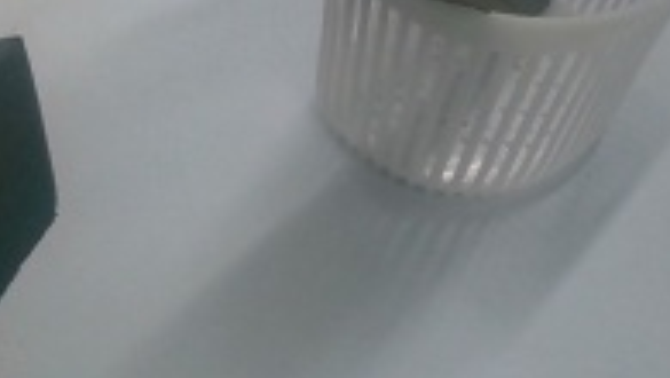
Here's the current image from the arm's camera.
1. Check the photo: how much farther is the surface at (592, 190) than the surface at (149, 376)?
5.4 centimetres.
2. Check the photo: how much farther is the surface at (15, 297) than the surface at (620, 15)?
4.3 centimetres.
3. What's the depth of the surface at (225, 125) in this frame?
27.1 centimetres.
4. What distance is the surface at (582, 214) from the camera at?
26.5 centimetres.
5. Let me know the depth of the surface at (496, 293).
24.4 centimetres.
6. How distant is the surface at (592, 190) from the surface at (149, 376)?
16.5 centimetres.
